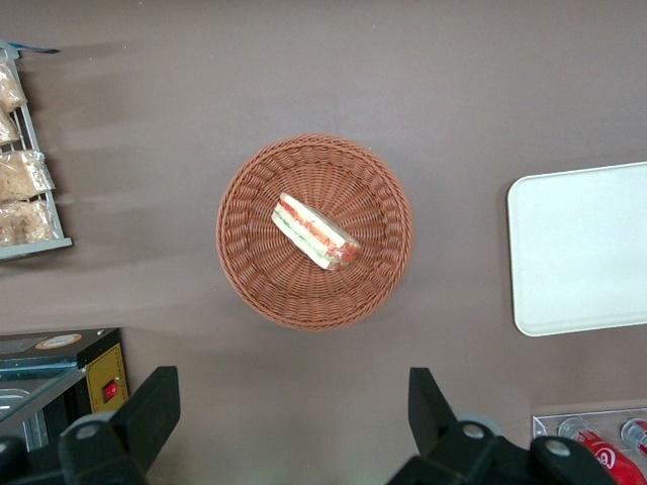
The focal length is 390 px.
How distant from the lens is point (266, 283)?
629 millimetres

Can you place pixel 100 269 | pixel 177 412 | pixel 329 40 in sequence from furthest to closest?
pixel 100 269, pixel 329 40, pixel 177 412

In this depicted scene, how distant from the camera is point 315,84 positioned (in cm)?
60.6

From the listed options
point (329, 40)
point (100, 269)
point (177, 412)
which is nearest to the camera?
point (177, 412)

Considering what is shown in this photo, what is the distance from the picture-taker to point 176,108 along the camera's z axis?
0.61 metres

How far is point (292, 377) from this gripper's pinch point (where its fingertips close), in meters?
0.54

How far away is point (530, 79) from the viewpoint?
0.60m

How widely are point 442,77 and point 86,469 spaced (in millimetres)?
647

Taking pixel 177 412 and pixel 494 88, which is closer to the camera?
pixel 177 412

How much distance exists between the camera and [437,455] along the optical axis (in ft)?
0.30

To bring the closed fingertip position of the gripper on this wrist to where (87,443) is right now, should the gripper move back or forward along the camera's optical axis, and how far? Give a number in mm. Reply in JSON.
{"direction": "back", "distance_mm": 64}

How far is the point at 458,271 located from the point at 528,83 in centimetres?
31.1

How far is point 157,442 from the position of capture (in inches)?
5.07

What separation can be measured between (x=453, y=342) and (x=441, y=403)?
1.901ft

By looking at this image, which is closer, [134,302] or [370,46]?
[370,46]

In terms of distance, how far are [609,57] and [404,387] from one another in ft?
2.01

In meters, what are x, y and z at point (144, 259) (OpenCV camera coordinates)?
(-0.301, 0.019, 0.645)

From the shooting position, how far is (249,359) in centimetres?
66.6

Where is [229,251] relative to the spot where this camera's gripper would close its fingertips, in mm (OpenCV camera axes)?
(-134, -47, 432)

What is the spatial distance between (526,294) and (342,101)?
43.4cm

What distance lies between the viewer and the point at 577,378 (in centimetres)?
66.6

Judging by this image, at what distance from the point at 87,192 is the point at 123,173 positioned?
69 millimetres

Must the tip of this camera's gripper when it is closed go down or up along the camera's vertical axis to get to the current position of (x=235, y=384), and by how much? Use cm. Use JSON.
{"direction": "down", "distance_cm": 18.3}

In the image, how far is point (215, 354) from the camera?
666mm

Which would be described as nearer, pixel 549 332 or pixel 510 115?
pixel 510 115

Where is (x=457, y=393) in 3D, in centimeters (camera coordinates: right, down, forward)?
(22.5, 25.1, 67.1)

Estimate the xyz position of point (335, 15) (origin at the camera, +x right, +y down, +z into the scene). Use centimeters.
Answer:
(1.3, -35.3, 59.3)
